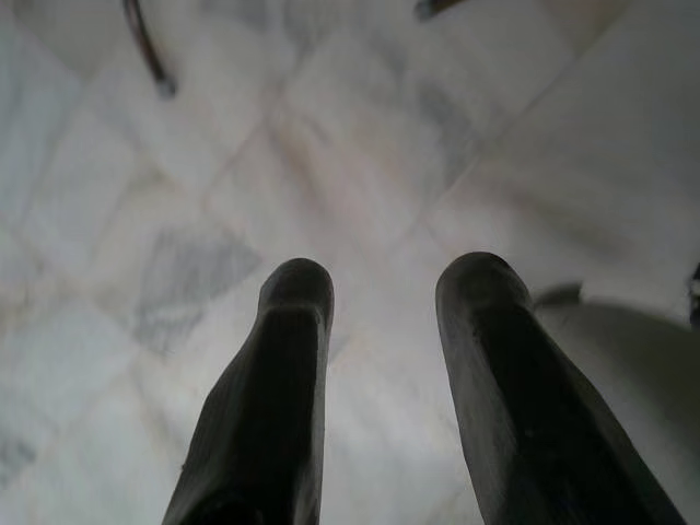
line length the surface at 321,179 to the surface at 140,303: 34 cm
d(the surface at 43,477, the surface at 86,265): 38 cm
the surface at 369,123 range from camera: 59 cm
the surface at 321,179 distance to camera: 61 cm
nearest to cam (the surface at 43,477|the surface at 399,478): the surface at 399,478
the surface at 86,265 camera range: 69 cm
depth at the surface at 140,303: 68 cm
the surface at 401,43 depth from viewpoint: 58 cm
